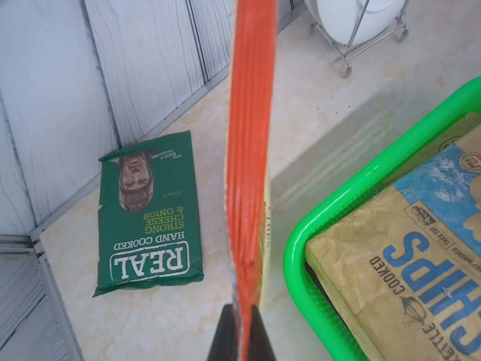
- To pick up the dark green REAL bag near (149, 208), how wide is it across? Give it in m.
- 0.189m
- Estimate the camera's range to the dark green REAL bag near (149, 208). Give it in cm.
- 39.8cm
